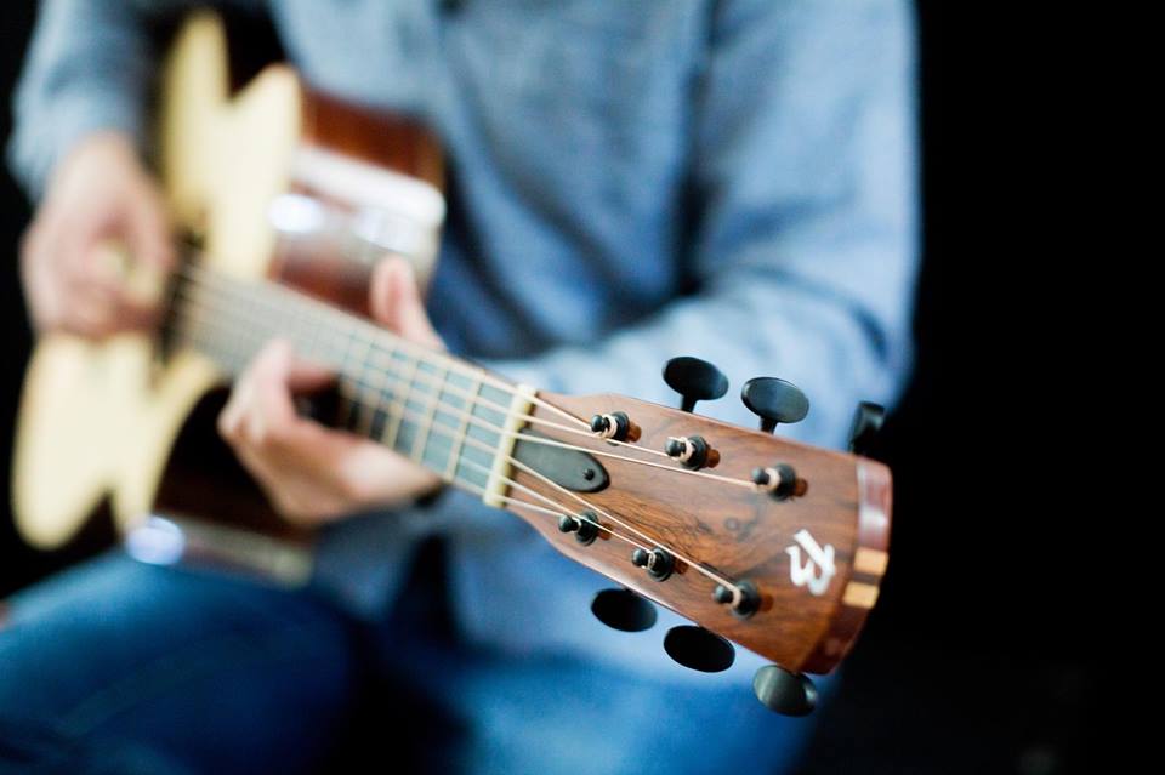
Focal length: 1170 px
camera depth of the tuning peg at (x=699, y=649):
37.6 cm.
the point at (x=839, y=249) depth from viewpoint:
57.6 cm.
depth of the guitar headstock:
37.7 cm.
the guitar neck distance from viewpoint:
51.9 cm.
